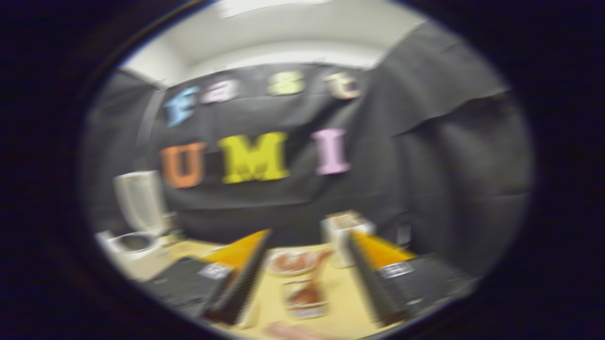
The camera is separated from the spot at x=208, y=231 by 739 mm.
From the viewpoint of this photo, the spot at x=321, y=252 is 307 mm away.
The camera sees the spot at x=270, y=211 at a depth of 840 mm.
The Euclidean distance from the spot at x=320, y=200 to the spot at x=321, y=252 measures 572 mm.
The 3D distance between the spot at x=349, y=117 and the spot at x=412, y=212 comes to 793 mm.
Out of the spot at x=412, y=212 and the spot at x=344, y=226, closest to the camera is the spot at x=344, y=226.
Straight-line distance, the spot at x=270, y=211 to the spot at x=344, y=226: 479 mm.
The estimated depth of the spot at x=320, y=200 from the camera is 875 mm.
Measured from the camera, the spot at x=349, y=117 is 887 mm away.
